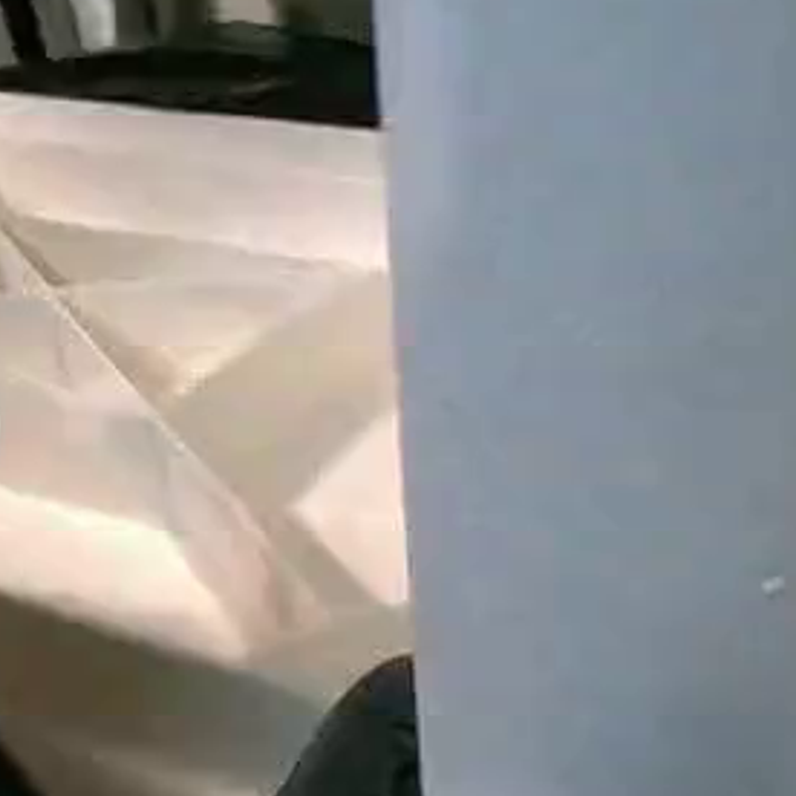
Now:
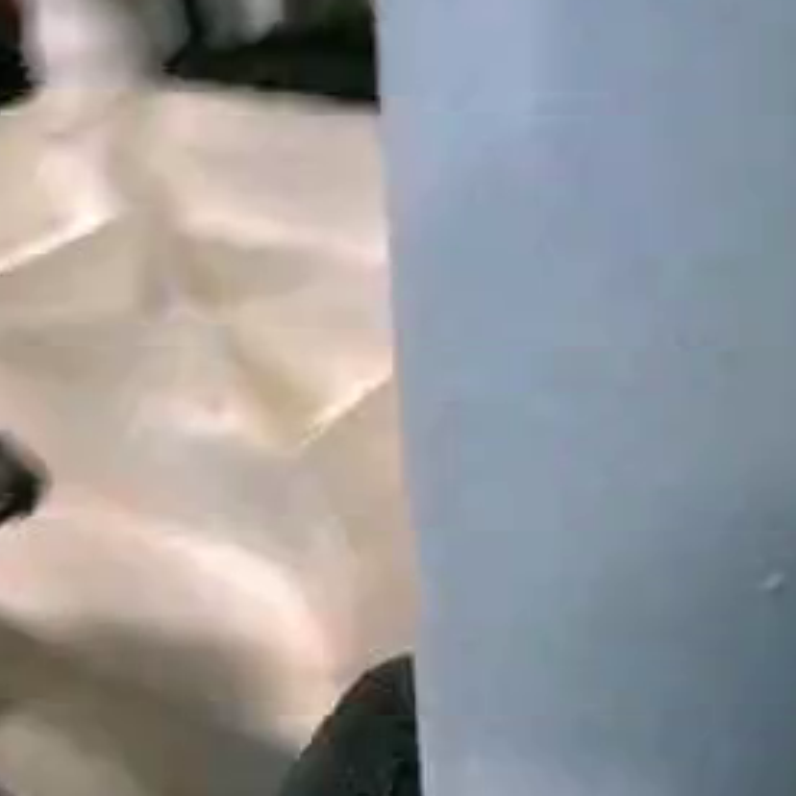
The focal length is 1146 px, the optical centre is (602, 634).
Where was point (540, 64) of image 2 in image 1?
out of view
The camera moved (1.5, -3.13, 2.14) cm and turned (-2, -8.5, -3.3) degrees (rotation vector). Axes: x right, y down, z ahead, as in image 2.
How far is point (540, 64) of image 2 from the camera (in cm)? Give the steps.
Match in image 1: out of view, so can't triangulate
Depth by eye ~ 4.2 cm
